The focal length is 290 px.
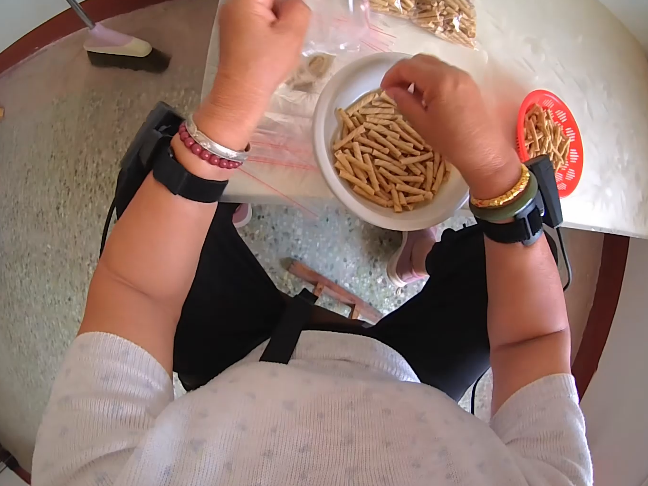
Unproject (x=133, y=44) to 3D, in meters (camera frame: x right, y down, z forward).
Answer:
(-0.533, -0.565, 0.552)

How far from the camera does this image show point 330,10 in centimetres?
19.8

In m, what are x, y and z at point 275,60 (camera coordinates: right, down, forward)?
(-0.030, -0.120, 0.163)

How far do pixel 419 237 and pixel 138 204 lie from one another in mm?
658

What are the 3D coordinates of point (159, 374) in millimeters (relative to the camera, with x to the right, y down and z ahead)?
(-125, 104, 184)

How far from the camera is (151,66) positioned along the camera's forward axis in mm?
658

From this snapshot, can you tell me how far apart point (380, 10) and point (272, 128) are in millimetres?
235

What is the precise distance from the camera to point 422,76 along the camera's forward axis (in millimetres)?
200

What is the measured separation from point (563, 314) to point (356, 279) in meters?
0.630

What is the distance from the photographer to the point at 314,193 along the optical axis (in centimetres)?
35.8

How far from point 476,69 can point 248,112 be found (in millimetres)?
368

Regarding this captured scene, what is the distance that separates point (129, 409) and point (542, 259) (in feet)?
1.140

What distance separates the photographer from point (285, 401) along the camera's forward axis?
207mm

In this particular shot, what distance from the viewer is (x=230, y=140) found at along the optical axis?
195 mm

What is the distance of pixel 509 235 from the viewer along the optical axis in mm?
219

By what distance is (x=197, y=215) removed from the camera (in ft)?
0.738

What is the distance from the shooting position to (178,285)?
25.0cm

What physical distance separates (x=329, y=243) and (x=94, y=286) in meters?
0.649
